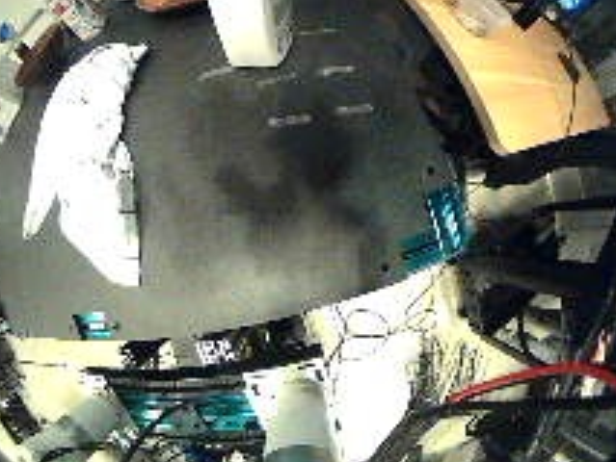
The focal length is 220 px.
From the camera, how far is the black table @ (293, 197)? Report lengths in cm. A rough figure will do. 23 centimeters
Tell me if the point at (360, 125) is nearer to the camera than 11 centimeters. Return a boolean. false
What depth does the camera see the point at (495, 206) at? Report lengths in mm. 1123 millimeters
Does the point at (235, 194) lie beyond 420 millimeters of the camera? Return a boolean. false
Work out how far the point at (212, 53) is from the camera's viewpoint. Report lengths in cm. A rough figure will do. 23 centimeters
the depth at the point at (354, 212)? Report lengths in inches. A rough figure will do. 9 inches
